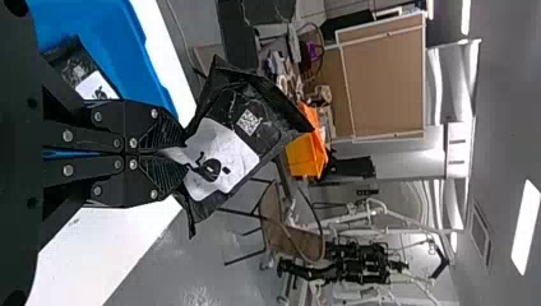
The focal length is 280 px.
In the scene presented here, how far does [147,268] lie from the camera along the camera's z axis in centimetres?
148.6

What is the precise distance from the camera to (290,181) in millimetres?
1486

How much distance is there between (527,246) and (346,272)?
2175 mm

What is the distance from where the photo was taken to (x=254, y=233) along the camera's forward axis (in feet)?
8.901

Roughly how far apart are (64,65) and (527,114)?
390.3 centimetres

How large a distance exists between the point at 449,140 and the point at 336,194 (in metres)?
2.016

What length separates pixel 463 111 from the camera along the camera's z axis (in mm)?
3894

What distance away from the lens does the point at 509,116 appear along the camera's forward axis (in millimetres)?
3211

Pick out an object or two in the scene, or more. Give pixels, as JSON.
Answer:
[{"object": "pouch", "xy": [230, 137]}]

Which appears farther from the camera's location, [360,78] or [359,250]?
[360,78]

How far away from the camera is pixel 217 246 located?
212.8 cm

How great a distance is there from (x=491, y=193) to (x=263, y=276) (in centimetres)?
339.3

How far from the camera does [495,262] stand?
395.7 centimetres

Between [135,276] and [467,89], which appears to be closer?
[135,276]

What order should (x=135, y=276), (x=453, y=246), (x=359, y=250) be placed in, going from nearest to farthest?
1. (x=135, y=276)
2. (x=359, y=250)
3. (x=453, y=246)

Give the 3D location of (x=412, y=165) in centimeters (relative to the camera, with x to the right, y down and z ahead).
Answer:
(235.0, 22.5, 468.5)

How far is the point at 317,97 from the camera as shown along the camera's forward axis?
9.970ft

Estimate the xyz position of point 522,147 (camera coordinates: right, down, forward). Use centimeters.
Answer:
(276.1, -5.2, 305.5)
